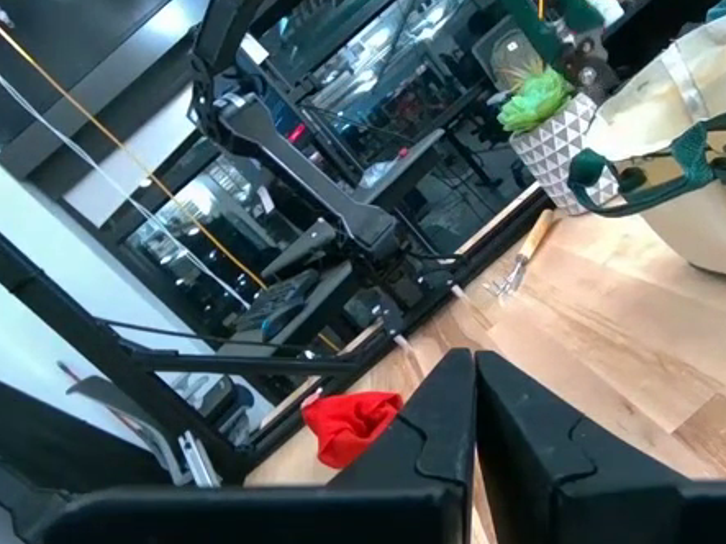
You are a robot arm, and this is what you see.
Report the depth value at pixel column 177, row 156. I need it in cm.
366.9 cm or so.
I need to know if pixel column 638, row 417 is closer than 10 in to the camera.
No.
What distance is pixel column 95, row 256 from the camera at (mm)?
About 3887 mm from the camera.
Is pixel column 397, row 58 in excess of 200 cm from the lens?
Yes.
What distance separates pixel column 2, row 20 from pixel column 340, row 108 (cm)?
~199.0 cm
